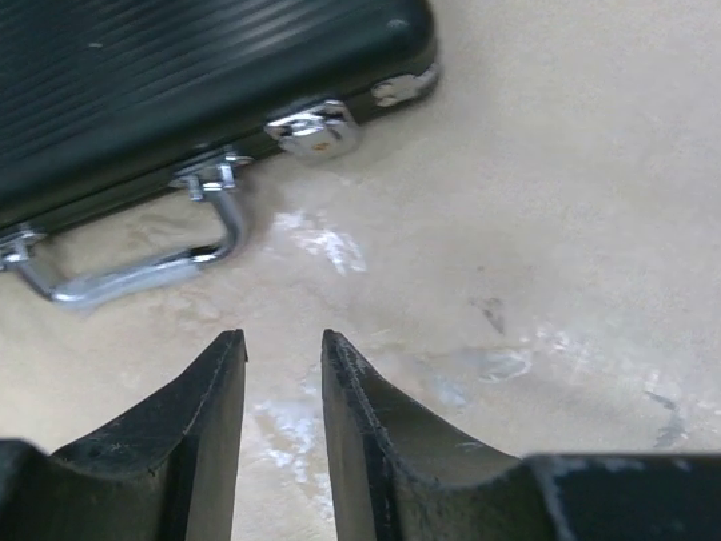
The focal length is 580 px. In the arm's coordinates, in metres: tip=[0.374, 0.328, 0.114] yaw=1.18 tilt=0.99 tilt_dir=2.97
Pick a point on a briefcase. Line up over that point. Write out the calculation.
Briefcase: pixel (12, 86)
Spot straight below the gripper: (356, 368)
Gap right in the image ≈ -0.117 m
Gap up in the image ≈ 0.109 m
Image right, in the arm's axes = (cos(yaw), sin(yaw)) = (cos(1.18), sin(1.18)) = (0.381, 0.925)
Image up, in the arm's axes = (-sin(yaw), cos(yaw)) = (-0.925, 0.381)
Move = gap right * image right + gap up * image up = -0.117 * (0.381, 0.925) + 0.109 * (-0.925, 0.381) = (-0.145, -0.067) m
Target = tip + move = (0.374, 0.328) + (-0.145, -0.067) = (0.229, 0.261) m
Distance to move = sqrt((-0.145)^2 + (-0.067)^2) = 0.160 m
Lined up before moving (within 0.02 m)? 0.160 >= 0.02, so no
